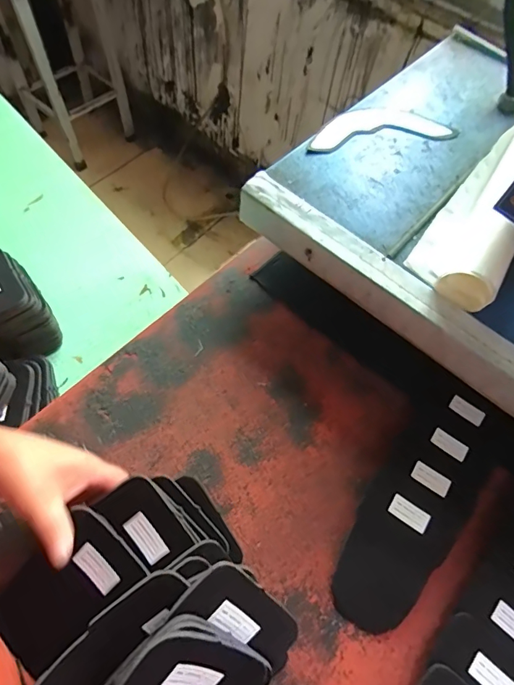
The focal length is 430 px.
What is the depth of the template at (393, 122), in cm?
55.6
